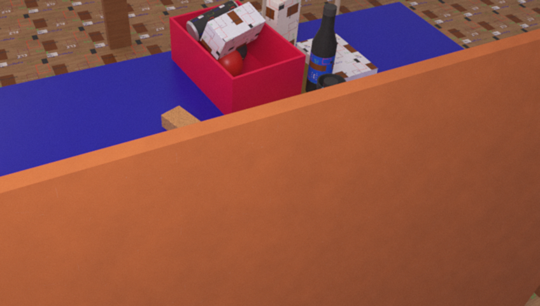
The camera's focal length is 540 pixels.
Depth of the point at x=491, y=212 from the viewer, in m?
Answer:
1.03
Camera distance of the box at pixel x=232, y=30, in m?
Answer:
1.25
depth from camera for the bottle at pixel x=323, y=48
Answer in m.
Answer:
1.25
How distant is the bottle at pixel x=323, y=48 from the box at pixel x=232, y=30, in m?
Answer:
0.21
